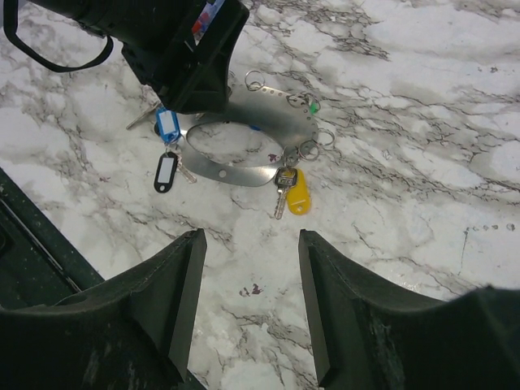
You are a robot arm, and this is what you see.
> Checking alignment with the blue tag located at x=166, y=118: does the arm go left or right?
I'd say left.
> Estimate the straight-line distance from the gripper tips to the black tag located at x=166, y=166. A rough figure will do.
Estimated at 0.24 metres.
> How much does the wrist need to advance for the fingertips to be even with the blue tag located at x=166, y=118? A rough figure will do.
0.23 metres or so.
> What forward distance along the gripper's axis separates the fingertips from the yellow-tagged key? A rough figure will do.
0.12 metres ahead.
